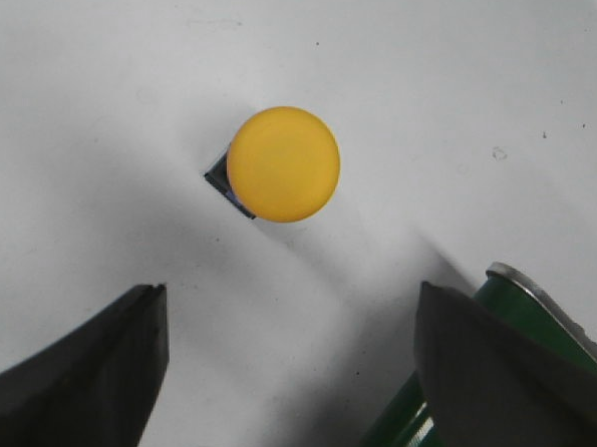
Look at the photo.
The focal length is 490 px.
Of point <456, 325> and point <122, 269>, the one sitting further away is point <122, 269>.
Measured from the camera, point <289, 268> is 24.5 centimetres away.
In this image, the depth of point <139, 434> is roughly 10.3 centimetres.
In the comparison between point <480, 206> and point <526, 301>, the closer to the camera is point <526, 301>.
